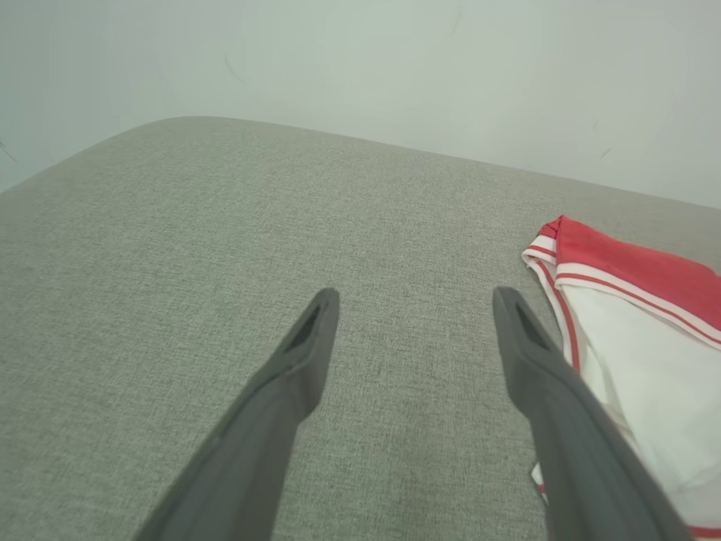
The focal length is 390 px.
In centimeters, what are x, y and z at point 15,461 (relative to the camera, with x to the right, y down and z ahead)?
(-13.5, 7.5, 15.7)

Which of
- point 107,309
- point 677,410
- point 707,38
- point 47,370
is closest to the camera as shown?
point 677,410

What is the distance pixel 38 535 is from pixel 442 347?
0.585ft

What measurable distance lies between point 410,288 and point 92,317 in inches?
6.70

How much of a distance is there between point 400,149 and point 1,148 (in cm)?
77.9

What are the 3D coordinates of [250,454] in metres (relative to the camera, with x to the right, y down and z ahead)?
(-0.018, 0.031, 0.065)

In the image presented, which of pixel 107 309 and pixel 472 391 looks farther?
pixel 107 309

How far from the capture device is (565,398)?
0.222 feet

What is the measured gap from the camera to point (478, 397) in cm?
18.0

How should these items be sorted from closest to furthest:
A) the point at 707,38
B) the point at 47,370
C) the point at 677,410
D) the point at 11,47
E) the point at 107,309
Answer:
the point at 677,410
the point at 47,370
the point at 107,309
the point at 707,38
the point at 11,47

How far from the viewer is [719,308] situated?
19.7cm

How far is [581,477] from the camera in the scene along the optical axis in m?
0.057

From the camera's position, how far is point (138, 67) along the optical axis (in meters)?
0.638

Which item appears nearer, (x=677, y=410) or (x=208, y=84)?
(x=677, y=410)

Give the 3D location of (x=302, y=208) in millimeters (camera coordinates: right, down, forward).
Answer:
(-42, -47, 299)

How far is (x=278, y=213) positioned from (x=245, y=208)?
0.082 feet

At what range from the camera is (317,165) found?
1.208 ft

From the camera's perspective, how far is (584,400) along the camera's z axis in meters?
0.066

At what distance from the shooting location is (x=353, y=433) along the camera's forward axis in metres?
0.168

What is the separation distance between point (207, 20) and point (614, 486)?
2.323ft

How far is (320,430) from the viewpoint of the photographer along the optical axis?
16.9 cm

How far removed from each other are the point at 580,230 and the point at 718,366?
0.107 metres
